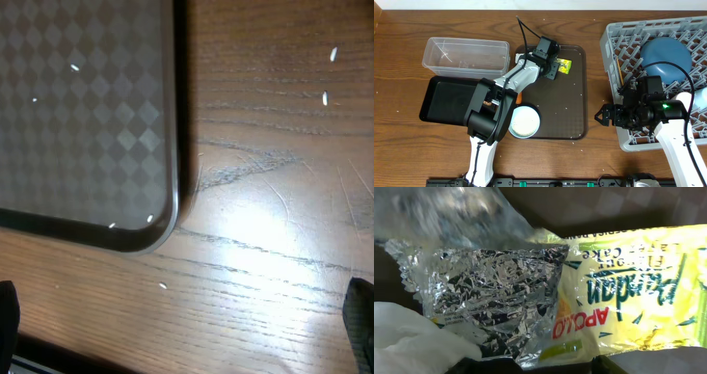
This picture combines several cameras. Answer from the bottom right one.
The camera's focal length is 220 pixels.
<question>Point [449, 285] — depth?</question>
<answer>8.6 centimetres.</answer>
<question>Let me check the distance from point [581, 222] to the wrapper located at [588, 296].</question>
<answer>3.8 centimetres.</answer>
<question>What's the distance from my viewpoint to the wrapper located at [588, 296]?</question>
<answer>9.1 centimetres.</answer>
